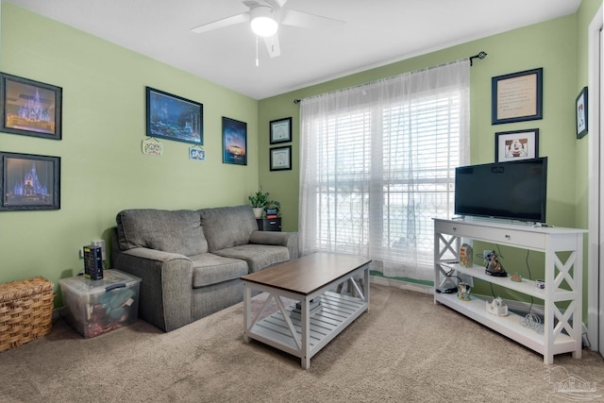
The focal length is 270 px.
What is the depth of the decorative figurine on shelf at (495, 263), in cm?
227.1
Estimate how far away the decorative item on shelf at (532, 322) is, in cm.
202.3
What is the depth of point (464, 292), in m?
2.539
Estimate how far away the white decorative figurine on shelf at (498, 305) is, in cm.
221.1
